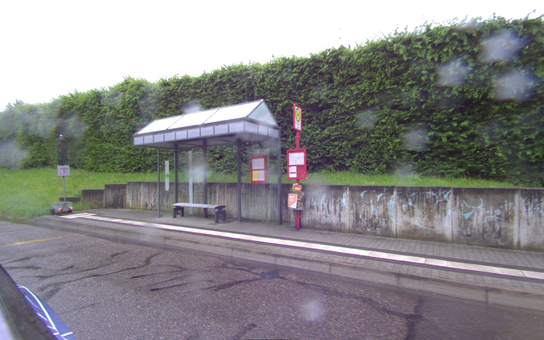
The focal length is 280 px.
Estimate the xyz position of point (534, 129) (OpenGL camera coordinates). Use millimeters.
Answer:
(6224, 900, -6600)

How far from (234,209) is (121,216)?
13.5 feet

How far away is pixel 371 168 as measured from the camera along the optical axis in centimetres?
868

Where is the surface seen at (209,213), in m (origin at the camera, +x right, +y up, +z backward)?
(-1.91, -1.41, -9.29)

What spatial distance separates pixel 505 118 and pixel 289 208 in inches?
213

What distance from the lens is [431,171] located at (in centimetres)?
724

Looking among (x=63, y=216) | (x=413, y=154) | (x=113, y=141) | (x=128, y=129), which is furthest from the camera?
(x=113, y=141)

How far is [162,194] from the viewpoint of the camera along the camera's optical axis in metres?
10.5

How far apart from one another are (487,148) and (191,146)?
8.36 meters

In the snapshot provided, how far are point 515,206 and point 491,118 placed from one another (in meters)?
2.83

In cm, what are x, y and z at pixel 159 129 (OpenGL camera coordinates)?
(-308, 111, -807)

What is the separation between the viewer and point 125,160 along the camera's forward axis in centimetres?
1389

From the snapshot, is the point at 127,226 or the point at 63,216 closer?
the point at 63,216

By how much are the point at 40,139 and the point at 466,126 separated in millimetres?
22544

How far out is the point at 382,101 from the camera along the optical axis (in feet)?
26.3

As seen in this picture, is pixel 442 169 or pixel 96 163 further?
pixel 96 163

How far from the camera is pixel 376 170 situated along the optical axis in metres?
8.29

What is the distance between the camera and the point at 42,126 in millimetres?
17417

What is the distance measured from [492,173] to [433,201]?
258 centimetres

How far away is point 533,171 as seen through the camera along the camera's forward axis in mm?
6470

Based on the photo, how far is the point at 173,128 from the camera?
757 cm

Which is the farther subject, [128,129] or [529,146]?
[128,129]

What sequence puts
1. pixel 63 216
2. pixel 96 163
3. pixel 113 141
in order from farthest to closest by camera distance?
pixel 96 163, pixel 113 141, pixel 63 216
